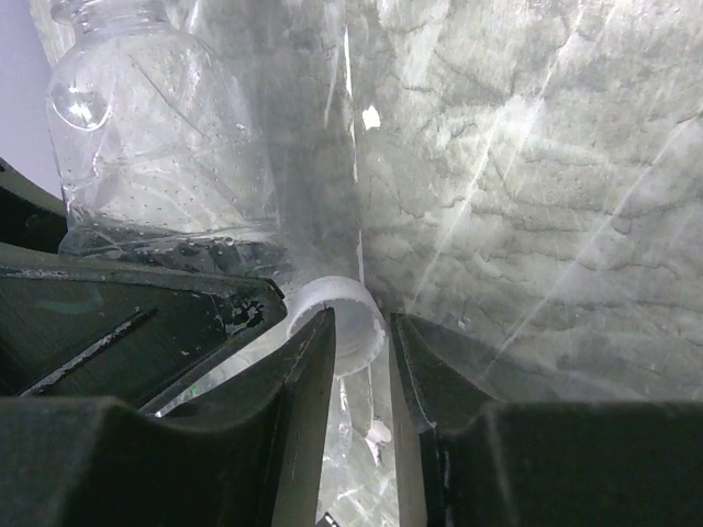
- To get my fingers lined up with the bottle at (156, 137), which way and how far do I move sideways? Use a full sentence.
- The lateral shift required before the jaws line up with the bottle at (156, 137) is 5.1 cm to the left.
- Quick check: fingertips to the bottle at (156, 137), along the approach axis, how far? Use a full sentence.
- Ignoring sideways offset, the bottle at (156, 137) is ahead of the fingertips along the tool axis by 2.0 cm.
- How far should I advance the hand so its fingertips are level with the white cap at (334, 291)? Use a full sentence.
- The white cap at (334, 291) lies ahead of the gripper tips, along the gripper axis, by 1.1 cm.
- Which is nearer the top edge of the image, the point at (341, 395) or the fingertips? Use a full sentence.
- The fingertips are closer to the top edge than the point at (341, 395).
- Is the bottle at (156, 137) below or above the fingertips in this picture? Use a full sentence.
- In the picture, the bottle at (156, 137) is above the fingertips.
